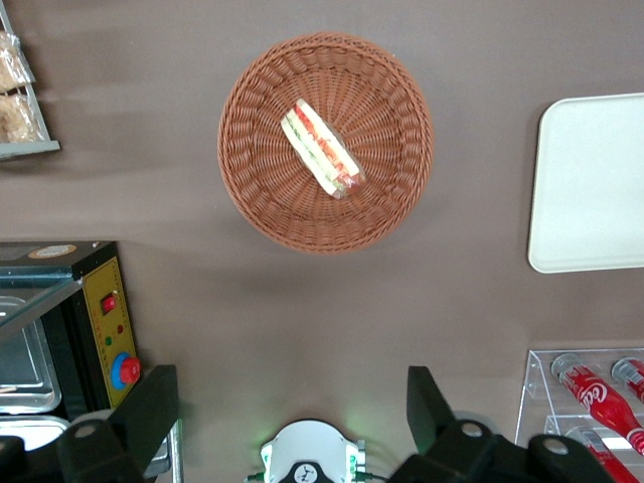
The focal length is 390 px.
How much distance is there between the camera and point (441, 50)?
21.16 inches

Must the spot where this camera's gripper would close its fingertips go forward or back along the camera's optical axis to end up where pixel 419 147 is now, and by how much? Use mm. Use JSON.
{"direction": "forward", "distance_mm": 368}

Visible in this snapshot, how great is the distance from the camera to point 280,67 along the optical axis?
1.681ft

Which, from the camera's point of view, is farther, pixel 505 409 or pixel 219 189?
pixel 505 409

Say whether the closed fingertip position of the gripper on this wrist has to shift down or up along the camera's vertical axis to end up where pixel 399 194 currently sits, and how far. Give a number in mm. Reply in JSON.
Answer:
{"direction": "up", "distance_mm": 127}

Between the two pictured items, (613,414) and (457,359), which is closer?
(613,414)

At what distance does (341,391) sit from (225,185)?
427mm

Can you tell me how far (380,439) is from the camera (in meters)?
0.750

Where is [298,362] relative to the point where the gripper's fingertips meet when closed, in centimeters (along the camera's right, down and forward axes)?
(-3.5, 15.6, 53.6)

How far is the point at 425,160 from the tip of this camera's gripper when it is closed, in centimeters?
42.8

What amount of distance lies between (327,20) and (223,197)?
0.293m

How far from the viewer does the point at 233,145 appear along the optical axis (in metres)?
0.542

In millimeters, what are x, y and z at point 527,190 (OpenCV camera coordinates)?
(312, -86, 596)

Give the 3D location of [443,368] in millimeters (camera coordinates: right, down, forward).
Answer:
(213, 219, 699)

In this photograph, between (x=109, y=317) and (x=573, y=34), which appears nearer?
(x=573, y=34)

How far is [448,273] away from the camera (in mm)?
641

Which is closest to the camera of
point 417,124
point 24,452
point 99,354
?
point 24,452

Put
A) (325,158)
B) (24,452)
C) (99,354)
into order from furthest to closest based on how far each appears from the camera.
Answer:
(99,354), (325,158), (24,452)

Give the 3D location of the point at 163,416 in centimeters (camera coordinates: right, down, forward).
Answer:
(-5.6, 5.9, 13.6)

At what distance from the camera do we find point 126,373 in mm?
622

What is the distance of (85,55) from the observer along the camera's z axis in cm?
54.8

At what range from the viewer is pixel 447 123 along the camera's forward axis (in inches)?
22.33

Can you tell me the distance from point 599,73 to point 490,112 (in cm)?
15.3

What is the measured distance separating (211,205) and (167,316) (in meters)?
0.218

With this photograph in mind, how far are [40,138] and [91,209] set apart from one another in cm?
12.0

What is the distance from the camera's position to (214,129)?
576mm

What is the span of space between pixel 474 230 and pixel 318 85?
1.070 ft
